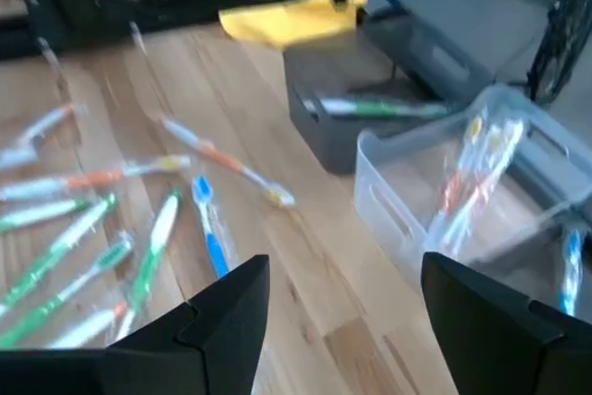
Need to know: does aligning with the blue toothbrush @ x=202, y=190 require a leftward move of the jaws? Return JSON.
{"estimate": true}
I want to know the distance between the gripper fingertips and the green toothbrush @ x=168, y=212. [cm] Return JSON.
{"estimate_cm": 28}
